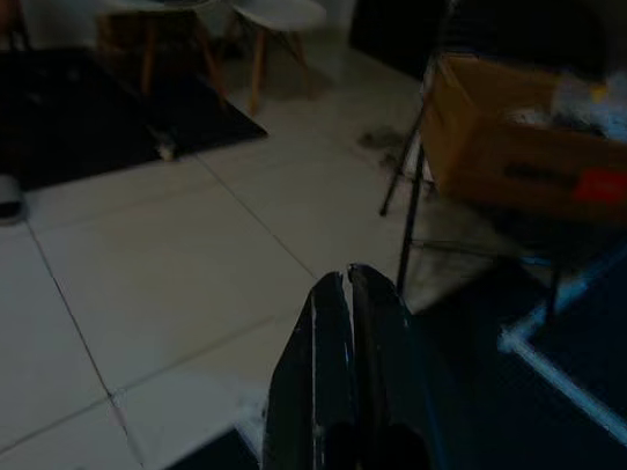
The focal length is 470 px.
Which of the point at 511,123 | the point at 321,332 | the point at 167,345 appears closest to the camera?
the point at 321,332

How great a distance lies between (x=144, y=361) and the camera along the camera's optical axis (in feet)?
3.182

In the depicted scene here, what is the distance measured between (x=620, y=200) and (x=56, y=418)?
1.109m

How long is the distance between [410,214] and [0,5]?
1.025 m

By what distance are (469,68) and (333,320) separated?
1064mm

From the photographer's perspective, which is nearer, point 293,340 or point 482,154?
point 293,340

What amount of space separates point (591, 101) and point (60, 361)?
1202mm

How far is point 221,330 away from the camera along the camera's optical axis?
1047 mm

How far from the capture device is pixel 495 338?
1.125 metres

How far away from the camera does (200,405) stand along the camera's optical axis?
2.994 feet

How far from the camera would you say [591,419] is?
992 mm

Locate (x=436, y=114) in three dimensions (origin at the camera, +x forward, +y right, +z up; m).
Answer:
(0.959, 0.253, 0.249)

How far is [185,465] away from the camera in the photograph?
82.4 centimetres

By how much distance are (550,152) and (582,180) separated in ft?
0.287

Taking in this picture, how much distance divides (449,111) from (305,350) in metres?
0.886

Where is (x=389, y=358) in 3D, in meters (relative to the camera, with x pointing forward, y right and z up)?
(0.074, 0.012, -0.019)

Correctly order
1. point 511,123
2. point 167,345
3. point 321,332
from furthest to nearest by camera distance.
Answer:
point 167,345 → point 511,123 → point 321,332

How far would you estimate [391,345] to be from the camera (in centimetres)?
7.6

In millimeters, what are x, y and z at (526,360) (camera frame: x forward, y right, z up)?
(1086, 486, -285)

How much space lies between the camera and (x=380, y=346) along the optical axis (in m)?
0.076

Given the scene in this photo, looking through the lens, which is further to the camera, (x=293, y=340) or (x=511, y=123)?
(x=511, y=123)

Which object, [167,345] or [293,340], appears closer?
[293,340]

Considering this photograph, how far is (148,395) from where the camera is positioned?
927 millimetres
